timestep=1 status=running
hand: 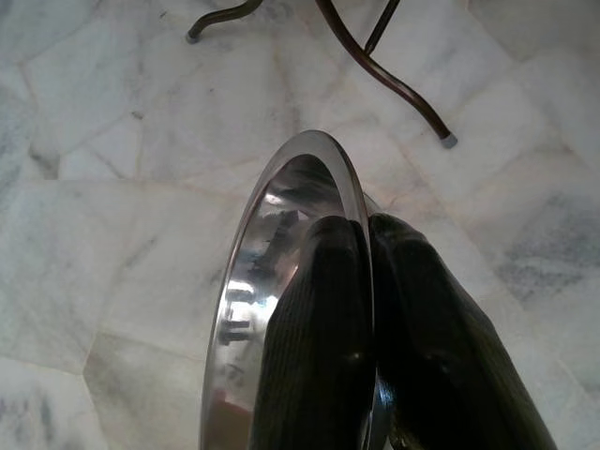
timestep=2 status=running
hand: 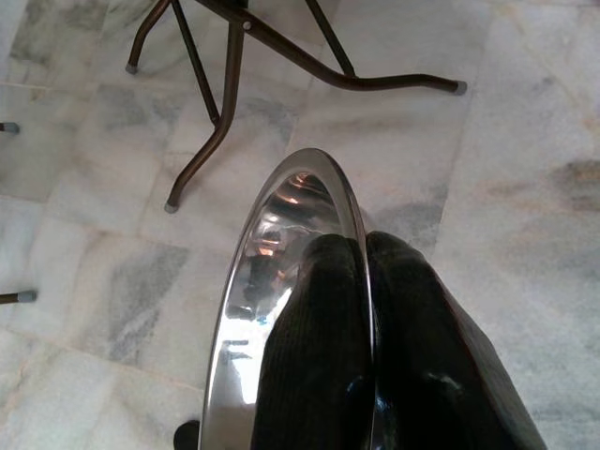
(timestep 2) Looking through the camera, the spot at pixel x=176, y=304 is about 29.8 inches away.
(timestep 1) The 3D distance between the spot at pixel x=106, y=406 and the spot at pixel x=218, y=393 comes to 25.1 inches.
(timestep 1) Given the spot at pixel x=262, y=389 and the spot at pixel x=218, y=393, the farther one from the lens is the spot at pixel x=218, y=393.
